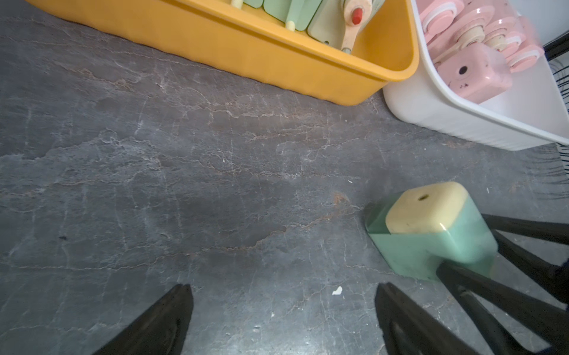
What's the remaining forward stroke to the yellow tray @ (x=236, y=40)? around 4.5 inches
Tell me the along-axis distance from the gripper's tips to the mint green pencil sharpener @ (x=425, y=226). around 2.3 inches
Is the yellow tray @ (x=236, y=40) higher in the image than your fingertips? yes
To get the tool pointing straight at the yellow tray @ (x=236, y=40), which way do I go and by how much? 1.4 inches to the left, then 4.2 inches up
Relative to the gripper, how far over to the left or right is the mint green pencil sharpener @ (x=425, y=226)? 4.3 inches to the right
